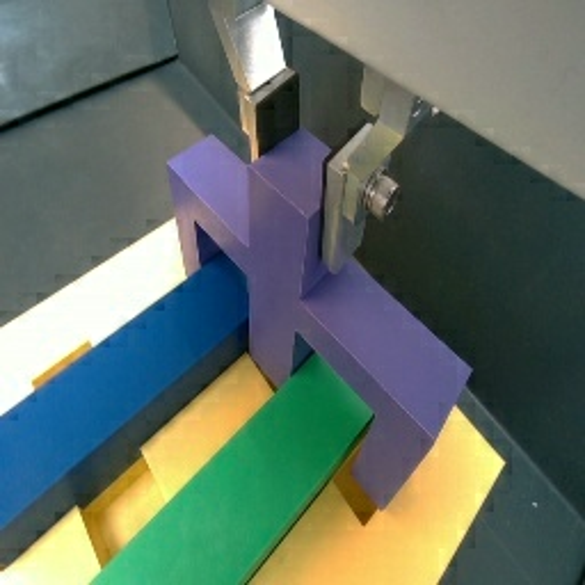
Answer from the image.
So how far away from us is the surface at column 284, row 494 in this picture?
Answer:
155 millimeters
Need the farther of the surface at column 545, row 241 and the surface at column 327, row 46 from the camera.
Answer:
the surface at column 327, row 46
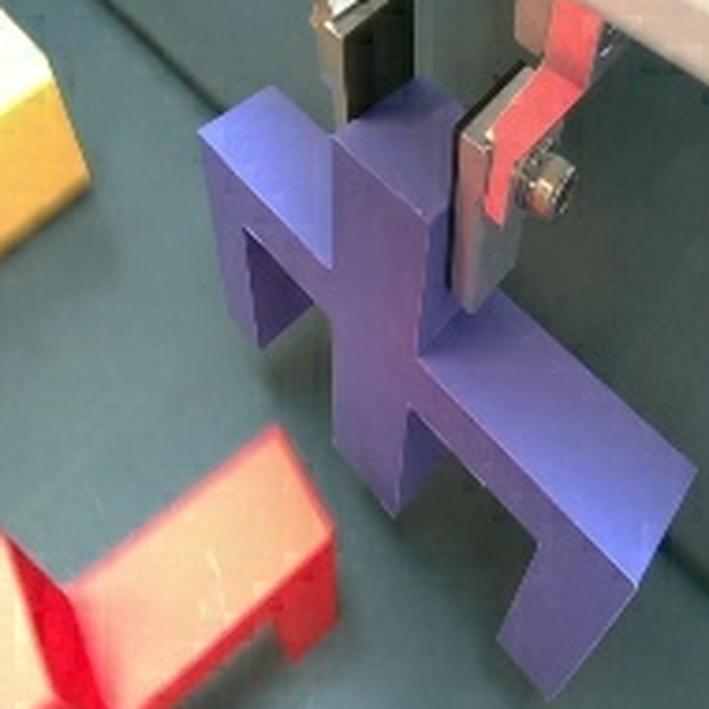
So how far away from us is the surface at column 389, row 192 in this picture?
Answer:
125 millimeters
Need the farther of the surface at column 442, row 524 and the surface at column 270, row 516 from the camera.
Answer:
the surface at column 442, row 524
